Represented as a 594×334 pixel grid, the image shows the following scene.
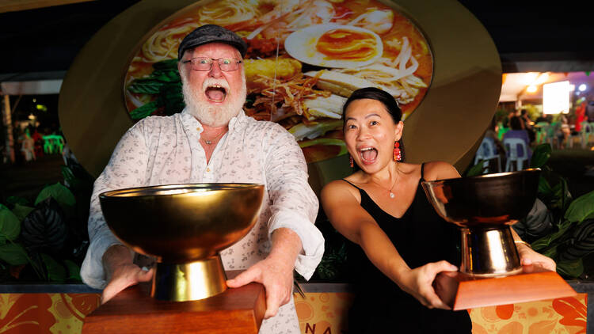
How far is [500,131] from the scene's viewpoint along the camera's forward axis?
482 inches

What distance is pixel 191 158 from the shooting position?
140cm

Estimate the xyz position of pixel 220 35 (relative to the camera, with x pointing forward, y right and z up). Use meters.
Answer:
(1.36, -0.25, 0.43)

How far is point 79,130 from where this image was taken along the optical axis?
2518 mm

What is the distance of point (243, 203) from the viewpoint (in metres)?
0.69

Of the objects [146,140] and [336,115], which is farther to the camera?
[336,115]

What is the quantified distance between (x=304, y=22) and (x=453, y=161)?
1.28m

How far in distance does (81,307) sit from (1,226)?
1.72ft

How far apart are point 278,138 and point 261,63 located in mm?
1327

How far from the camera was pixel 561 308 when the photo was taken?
1.82 meters

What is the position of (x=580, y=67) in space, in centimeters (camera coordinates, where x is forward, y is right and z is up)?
(351, 239, 84)

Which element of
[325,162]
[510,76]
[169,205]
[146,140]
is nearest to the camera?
[169,205]

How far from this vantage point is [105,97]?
260cm

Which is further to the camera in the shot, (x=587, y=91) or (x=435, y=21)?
(x=587, y=91)

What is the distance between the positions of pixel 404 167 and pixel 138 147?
1.00m

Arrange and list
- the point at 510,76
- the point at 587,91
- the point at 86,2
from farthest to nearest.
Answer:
the point at 587,91 > the point at 510,76 > the point at 86,2

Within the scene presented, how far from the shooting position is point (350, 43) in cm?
251

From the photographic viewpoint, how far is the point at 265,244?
1371mm

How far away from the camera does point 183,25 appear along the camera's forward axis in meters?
2.69

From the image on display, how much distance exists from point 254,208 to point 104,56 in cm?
250

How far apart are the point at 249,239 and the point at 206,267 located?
0.63 metres

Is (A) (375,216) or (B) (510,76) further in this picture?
(B) (510,76)

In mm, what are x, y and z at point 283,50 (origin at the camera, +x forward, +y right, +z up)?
(2586, -81, 726)
